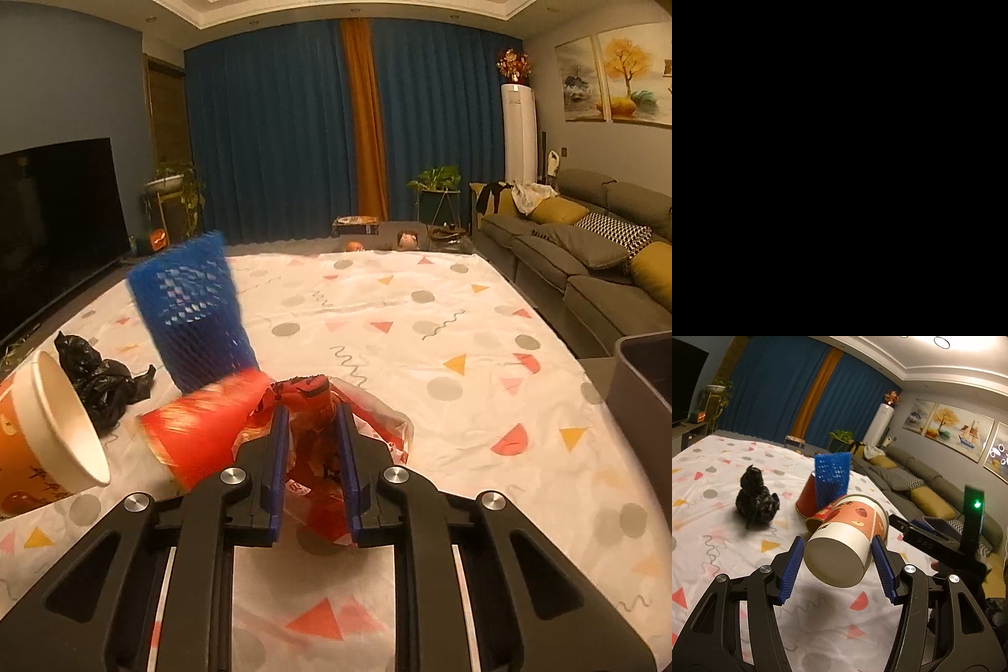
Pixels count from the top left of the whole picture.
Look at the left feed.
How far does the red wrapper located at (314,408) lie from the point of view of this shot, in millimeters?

Its depth is about 119 millimeters.

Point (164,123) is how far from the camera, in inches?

About 87.0 inches.

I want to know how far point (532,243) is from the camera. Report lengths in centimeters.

159.5 centimeters or so.

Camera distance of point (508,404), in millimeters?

That's 243 millimeters.

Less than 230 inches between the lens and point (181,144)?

Yes.

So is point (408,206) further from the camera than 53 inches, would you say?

Yes.

